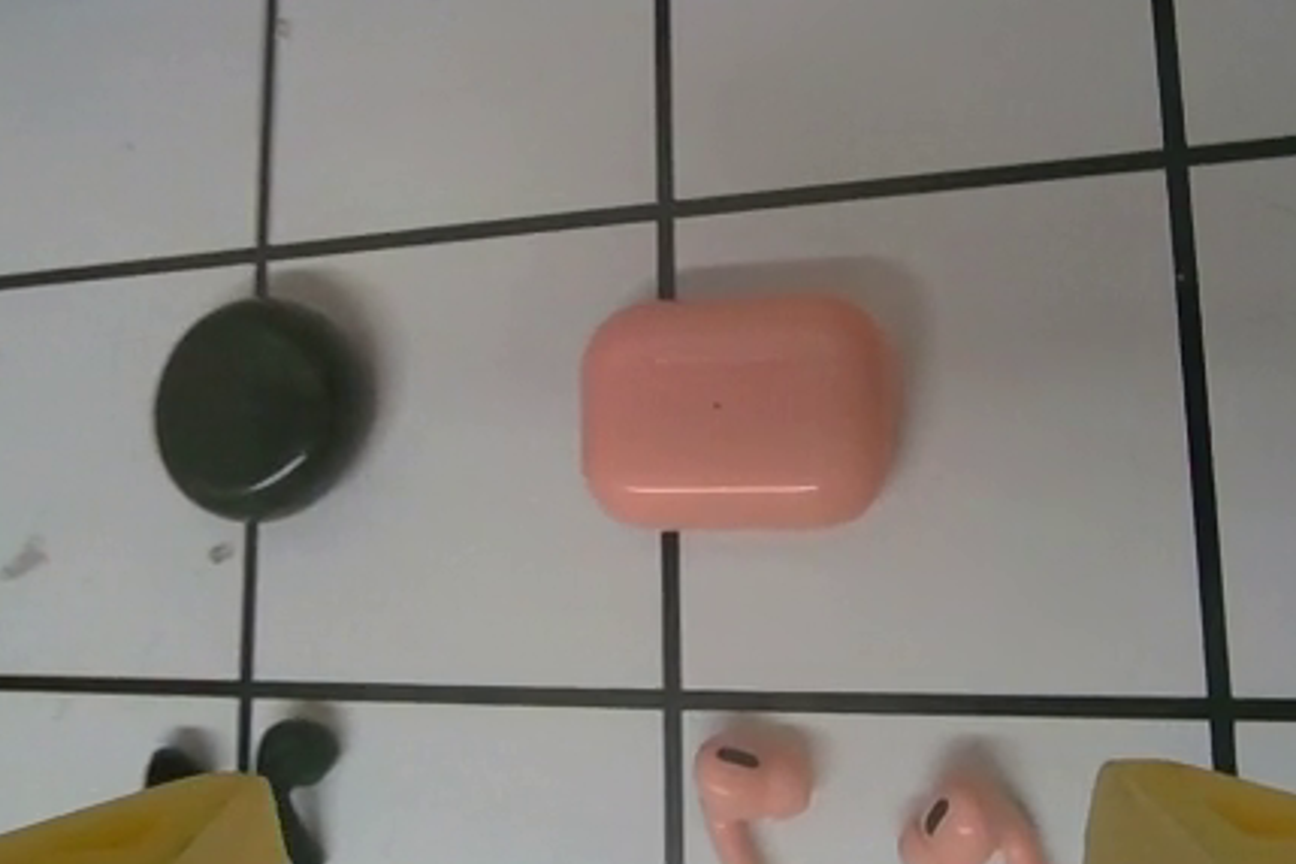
Q: Horizontal direction for moving the round black case at (264, 403) to the pink case at (741, 409)? (left/right)
Format: JSON
A: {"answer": "right"}
Q: if the fingers only open to 2.6 inches, is the round black case at (264, 403) narrow enough for them? Format: JSON
A: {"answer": true}
